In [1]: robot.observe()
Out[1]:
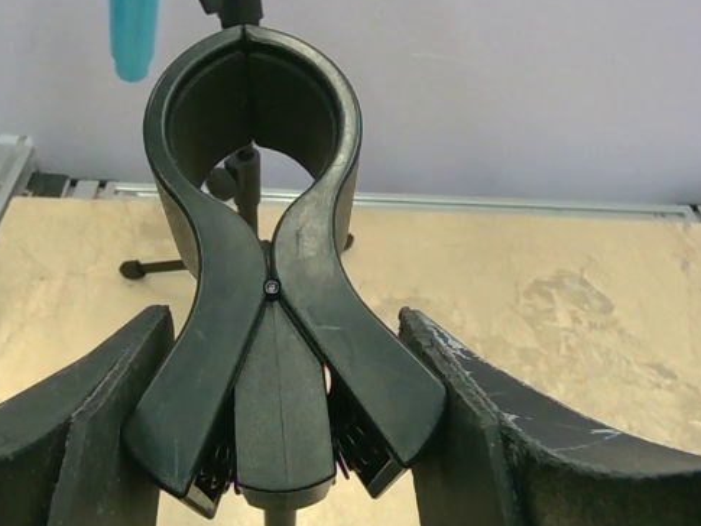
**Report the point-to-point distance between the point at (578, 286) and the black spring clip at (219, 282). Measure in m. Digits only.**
0.504

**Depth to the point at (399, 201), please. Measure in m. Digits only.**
0.640

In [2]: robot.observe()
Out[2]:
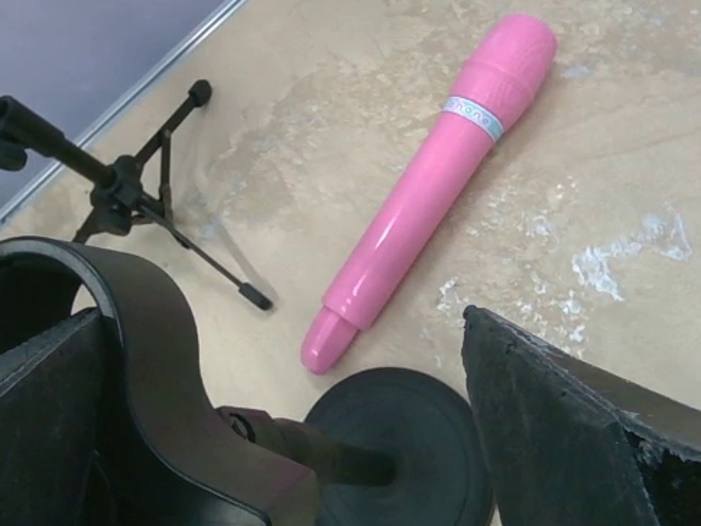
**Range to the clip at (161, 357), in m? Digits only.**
0.145

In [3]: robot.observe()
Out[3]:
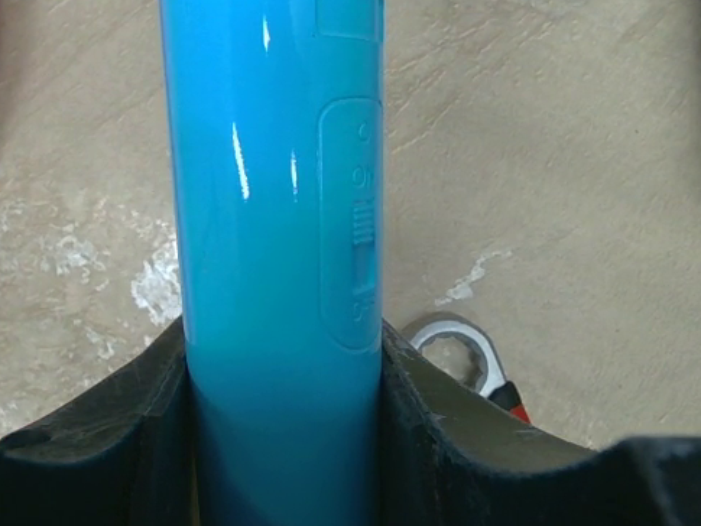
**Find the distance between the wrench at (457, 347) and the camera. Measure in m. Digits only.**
0.210

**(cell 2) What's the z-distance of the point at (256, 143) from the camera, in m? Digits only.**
0.448

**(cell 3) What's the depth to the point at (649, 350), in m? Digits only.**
0.214

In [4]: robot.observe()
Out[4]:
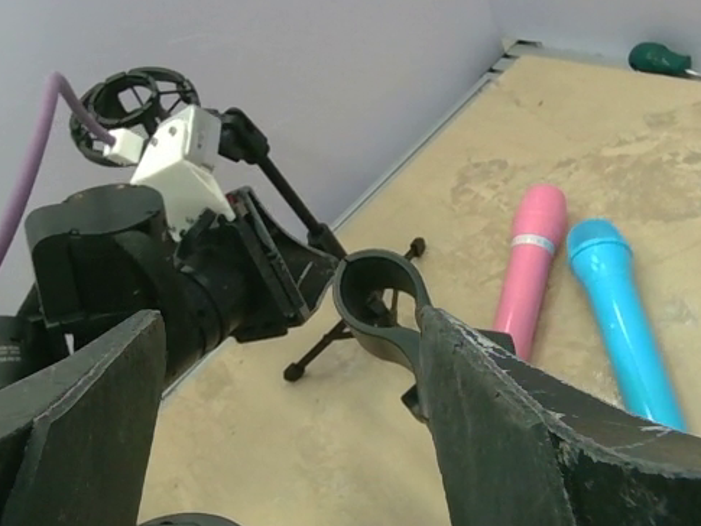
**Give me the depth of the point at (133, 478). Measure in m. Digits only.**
0.114

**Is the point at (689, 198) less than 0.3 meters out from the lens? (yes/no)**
No

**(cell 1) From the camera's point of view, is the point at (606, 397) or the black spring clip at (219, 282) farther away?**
point at (606, 397)

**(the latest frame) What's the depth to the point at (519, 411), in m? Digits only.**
0.090

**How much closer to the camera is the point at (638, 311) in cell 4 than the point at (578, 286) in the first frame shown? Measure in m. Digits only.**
0.074

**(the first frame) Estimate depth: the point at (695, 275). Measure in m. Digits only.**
0.584

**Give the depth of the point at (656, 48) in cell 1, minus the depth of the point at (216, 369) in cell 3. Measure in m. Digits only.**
0.472

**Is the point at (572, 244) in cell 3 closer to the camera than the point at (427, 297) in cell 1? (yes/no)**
Yes

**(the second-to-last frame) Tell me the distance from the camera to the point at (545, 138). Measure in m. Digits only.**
0.216

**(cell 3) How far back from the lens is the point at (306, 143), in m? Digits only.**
0.086

